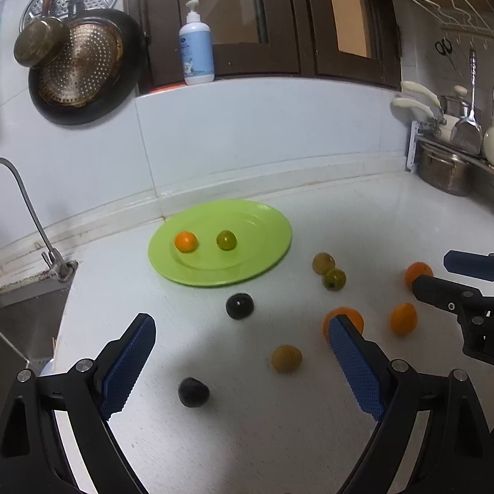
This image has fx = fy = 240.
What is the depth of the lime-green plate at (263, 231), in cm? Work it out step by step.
Real size: about 21.5 cm
Edge pixels: (148, 257), (291, 229)
Size in pixels = sqrt((291 - 148)^2 + (257 - 229)^2) = 146 px
Distance = focal length * real size / size in pixels = 240 * 21.5 / 146 = 35.3 cm
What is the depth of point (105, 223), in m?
0.430
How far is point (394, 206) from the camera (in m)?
0.430
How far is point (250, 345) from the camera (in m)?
0.229
